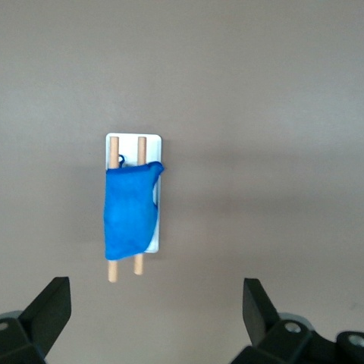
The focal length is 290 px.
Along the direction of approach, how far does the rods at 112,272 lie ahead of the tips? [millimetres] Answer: 324
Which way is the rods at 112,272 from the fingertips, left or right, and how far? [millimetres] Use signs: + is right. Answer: -96
